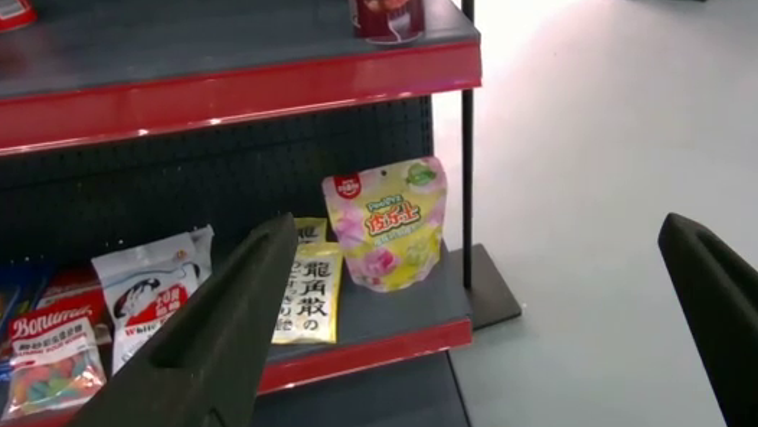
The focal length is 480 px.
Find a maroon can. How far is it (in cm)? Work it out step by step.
Position in the image: (388, 15)
Edges: (352, 15), (424, 15)
Apparent size = 424 - 352 = 72 px
Actual size ≈ 6.1 cm
Depth = focal length * actual size / apparent size = 480 * 6.1 / 72 = 40.7 cm
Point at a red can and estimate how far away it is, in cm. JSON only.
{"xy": [6, 13], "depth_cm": 46.8}
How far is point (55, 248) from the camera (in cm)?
79.9
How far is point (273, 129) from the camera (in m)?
0.771
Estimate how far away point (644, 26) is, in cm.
260.5
